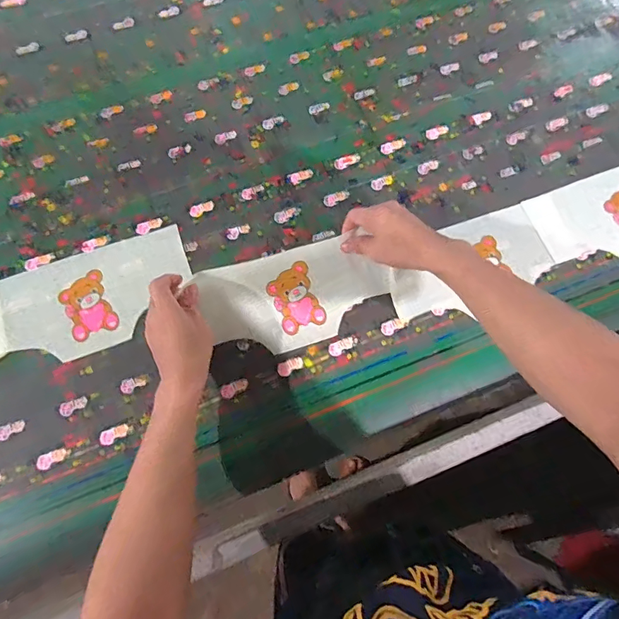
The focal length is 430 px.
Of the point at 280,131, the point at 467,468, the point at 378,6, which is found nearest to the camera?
the point at 280,131

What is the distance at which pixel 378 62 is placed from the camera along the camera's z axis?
0.679 meters

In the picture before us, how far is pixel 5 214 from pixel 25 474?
1.144 feet

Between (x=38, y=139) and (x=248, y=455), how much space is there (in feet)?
1.785

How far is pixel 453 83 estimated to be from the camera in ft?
2.240

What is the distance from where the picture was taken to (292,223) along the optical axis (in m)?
0.608

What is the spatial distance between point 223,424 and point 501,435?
351 mm

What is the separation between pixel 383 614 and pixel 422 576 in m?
0.079

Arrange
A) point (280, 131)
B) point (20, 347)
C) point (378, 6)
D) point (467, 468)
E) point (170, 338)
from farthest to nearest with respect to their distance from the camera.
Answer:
point (467, 468), point (378, 6), point (280, 131), point (20, 347), point (170, 338)

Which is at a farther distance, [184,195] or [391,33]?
[391,33]

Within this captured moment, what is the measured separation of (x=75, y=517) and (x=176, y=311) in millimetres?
284

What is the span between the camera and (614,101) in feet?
2.260

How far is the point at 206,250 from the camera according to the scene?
1.927ft

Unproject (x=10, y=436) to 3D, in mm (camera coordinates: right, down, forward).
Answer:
(-366, 155, 514)

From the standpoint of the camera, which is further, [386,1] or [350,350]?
[386,1]

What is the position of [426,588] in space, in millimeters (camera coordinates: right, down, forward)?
(110, 264, 423)

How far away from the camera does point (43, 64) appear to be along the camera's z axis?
638 millimetres

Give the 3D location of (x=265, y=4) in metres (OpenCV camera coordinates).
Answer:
(-0.075, -0.512, 0.694)

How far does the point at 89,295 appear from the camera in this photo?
1.839ft

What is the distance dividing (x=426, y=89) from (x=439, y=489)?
123.4cm

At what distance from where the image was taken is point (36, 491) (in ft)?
1.658

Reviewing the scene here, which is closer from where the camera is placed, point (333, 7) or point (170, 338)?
point (170, 338)

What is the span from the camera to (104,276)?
0.568 m
